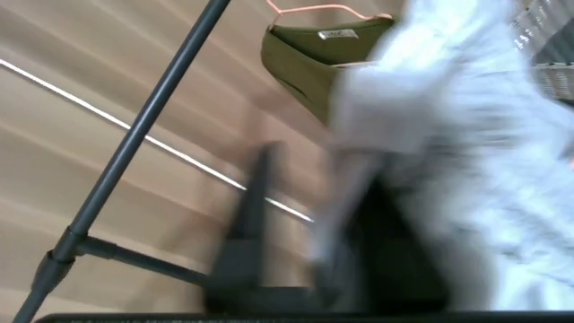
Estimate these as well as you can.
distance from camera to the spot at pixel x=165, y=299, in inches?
27.6 inches.
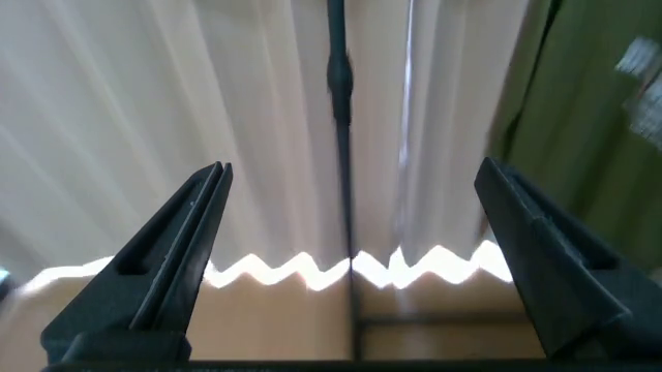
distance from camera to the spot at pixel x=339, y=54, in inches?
16.3 inches.
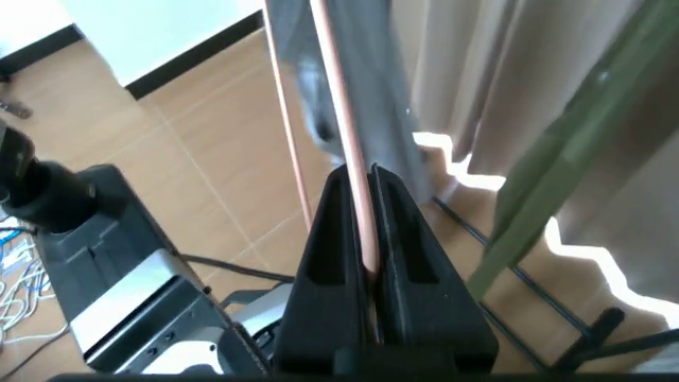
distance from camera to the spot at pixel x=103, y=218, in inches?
19.0 inches.
